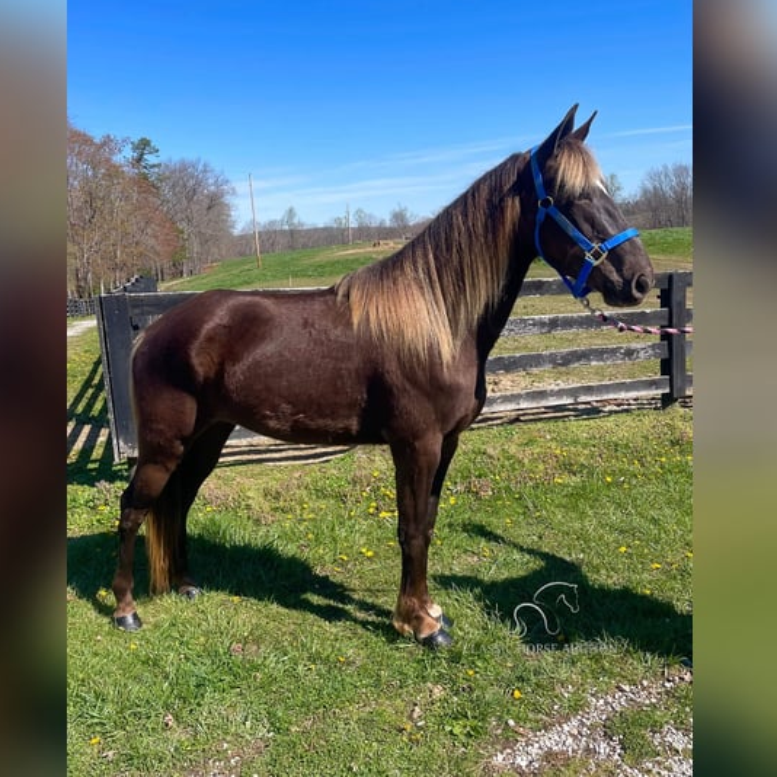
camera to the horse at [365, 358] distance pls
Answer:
Roughly 3.24 m
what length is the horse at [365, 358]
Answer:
Roughly 2.52 m
